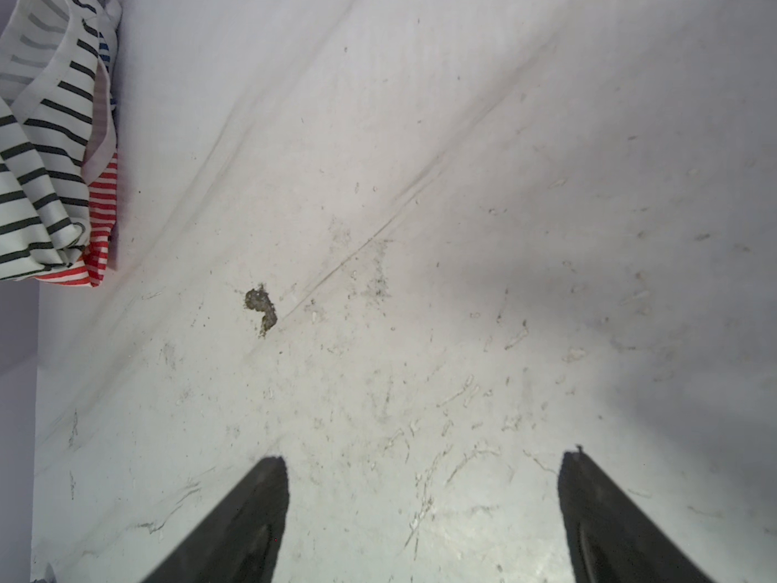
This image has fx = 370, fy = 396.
Q1. how far to strafe and how far to raise or lower to aim at the marble located at 575,182
A rough figure will do.
A1. Just 5 centimetres right and 6 centimetres up.

Q2. Tell me how far into the scene the marble located at 575,182 sits, measured from the camera. A rough figure will do.
A2. I'd estimate 12 centimetres.

